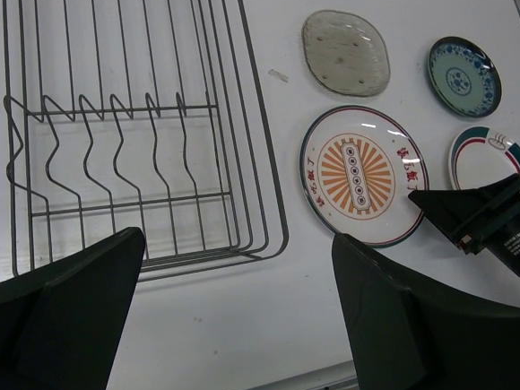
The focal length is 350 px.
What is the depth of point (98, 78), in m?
0.418
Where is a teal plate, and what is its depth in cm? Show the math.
Pixel: (463, 77)
Endpoints: (433, 46), (495, 108)
Apparent size = √((495 − 433)² + (108 − 46)²) = 88 px
Actual size ≈ 15.0 cm
Depth = focal length × actual size / apparent size = 350 × 15.0 / 88 = 59.7 cm
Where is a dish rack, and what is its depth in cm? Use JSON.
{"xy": [116, 113], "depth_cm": 41.7}
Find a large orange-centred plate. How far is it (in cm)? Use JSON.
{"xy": [362, 165], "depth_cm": 49.5}
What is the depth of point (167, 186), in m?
0.410
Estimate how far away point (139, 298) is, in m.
0.374
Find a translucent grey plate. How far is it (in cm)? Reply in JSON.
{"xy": [344, 47], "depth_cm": 54.0}
